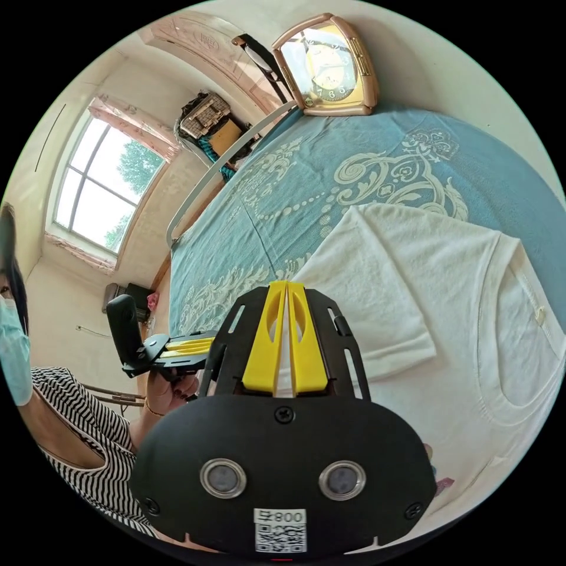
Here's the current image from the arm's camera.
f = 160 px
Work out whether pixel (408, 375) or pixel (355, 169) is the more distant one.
pixel (355, 169)

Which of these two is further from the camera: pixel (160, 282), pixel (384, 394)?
pixel (160, 282)

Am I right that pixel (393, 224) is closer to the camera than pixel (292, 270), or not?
Yes

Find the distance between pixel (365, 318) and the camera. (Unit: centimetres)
18.5

